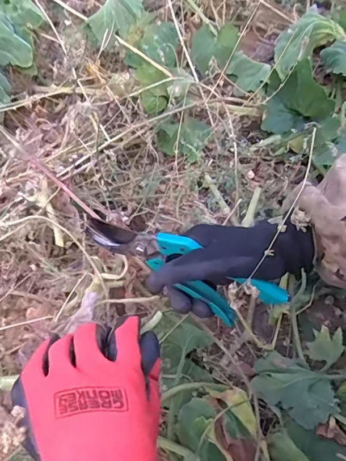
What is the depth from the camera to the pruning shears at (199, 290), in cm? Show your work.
Edges: (87, 221), (287, 301)
Physical size parallel to the image plane ≈ 21.3 cm
Apparent size = √((287 − 87)² + (301 − 221)²) = 215 px
Focal length ≈ 370 px
Distance = focal length × physical size / apparent size = 370 × 21.3 / 215 = 36.7 cm
